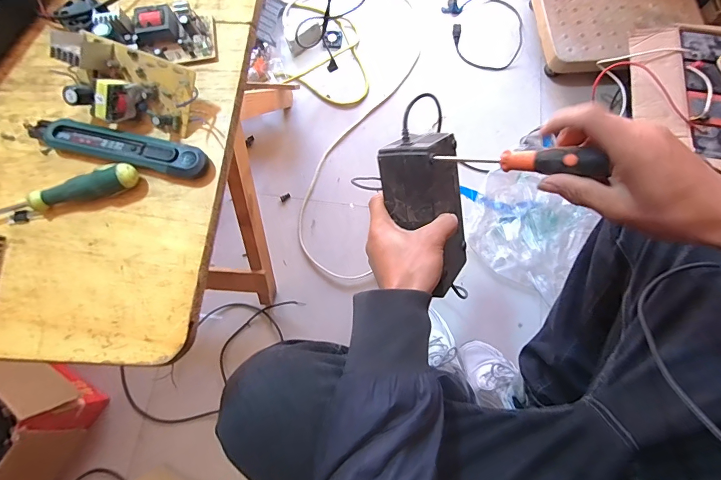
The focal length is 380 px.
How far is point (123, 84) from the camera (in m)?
0.326
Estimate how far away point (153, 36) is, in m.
0.359
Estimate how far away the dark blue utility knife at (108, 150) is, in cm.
34.7
